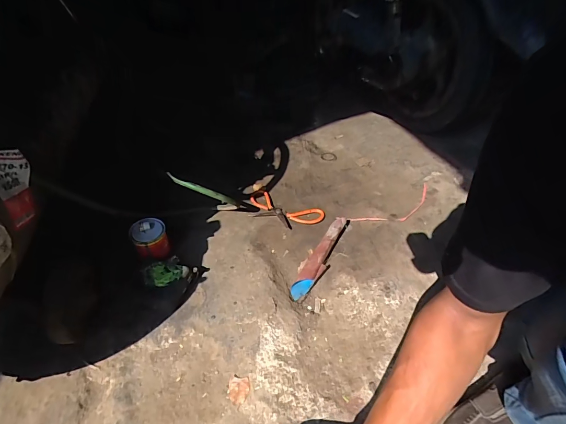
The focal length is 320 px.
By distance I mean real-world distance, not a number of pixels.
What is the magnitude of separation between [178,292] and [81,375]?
0.671 ft

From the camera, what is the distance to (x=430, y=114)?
3.342ft

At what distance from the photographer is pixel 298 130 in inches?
53.80

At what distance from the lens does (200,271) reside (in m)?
0.687

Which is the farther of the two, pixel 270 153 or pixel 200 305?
pixel 270 153

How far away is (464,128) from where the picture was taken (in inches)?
41.77

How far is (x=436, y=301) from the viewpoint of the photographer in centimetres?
40.1

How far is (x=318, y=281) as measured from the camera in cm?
69.3

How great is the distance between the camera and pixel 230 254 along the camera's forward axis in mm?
736

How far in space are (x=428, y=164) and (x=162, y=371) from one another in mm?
896

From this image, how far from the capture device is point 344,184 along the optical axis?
0.968m

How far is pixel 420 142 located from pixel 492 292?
885 millimetres

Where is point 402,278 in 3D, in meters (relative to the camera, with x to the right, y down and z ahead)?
(0.254, 0.141, 0.691)

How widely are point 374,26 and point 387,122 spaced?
323mm

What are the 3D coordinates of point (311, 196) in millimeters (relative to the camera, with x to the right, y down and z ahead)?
(79, -43, 908)

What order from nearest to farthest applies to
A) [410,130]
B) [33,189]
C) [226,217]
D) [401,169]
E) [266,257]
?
1. [33,189]
2. [266,257]
3. [226,217]
4. [401,169]
5. [410,130]

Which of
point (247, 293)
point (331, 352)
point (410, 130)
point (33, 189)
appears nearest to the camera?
point (33, 189)

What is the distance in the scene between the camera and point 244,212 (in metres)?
0.846

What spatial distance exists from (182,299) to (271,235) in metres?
0.253

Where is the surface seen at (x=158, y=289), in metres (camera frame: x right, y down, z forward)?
(-0.240, 0.149, 0.621)

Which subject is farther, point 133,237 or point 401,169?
point 401,169

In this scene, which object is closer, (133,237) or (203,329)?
(203,329)

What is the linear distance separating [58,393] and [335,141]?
3.256ft
